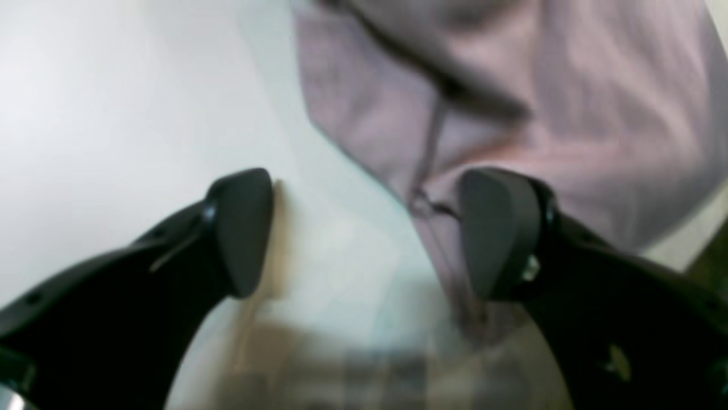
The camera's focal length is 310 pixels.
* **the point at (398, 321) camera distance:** 0.125 meters
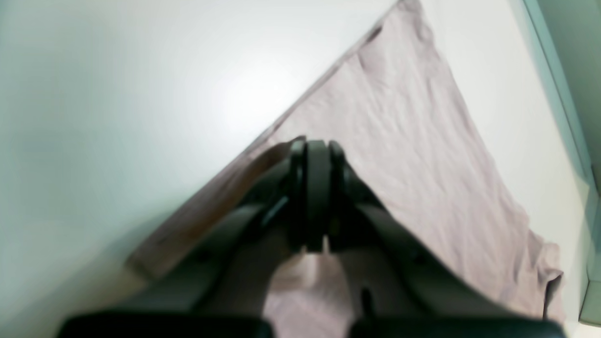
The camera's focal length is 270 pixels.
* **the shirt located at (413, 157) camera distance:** 0.265 meters
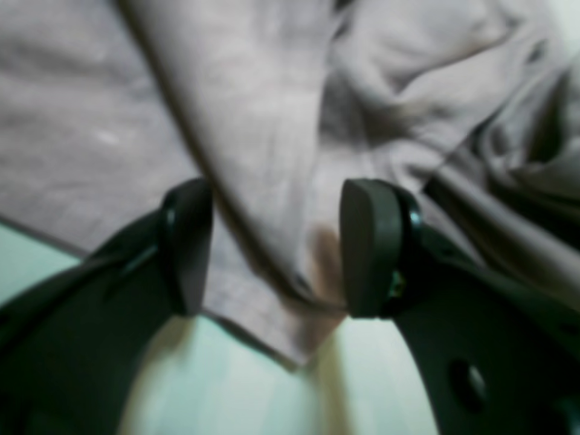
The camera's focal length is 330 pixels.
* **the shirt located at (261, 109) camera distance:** 0.141 meters
